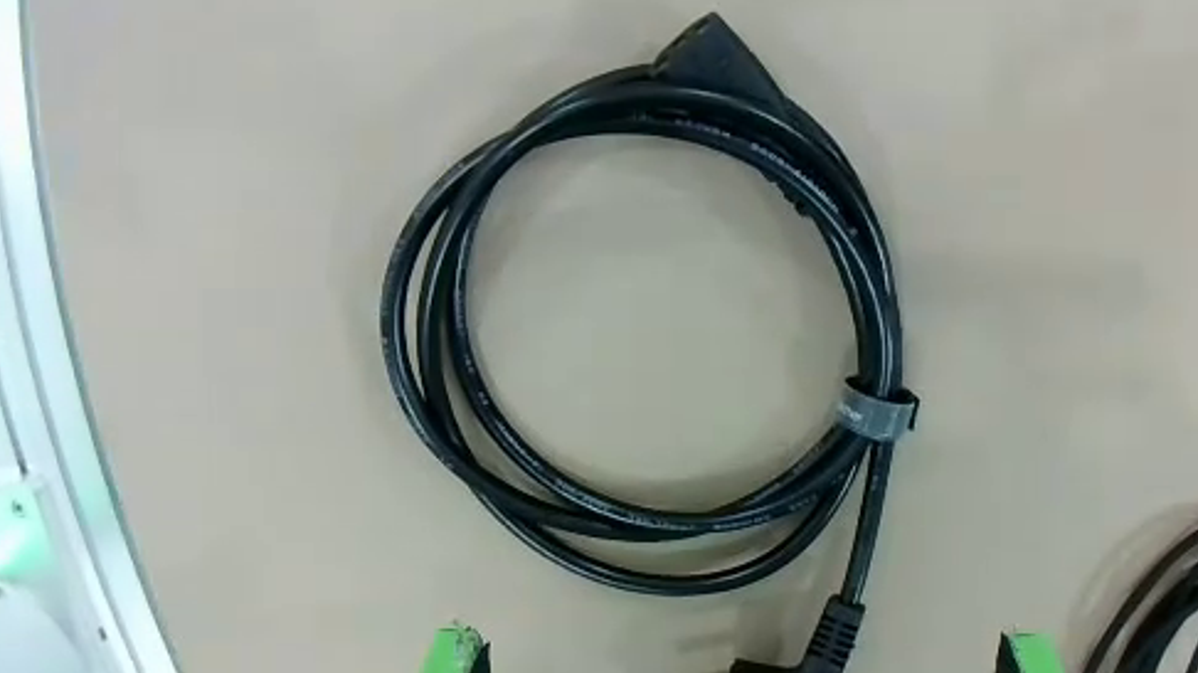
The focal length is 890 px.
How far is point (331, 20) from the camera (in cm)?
21.3
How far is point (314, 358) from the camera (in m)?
0.244
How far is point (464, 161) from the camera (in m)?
0.212
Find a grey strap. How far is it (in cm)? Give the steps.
Location: (883, 420)
Edge pixels: (836, 406), (914, 420)
Size in the image = √((914 − 836)² + (420 − 406)²) = 79 px
Actual size ≈ 2.3 cm
Distance from the camera = focal length × actual size ÷ size in the image = 890 × 2.3 ÷ 79 = 25.9 cm
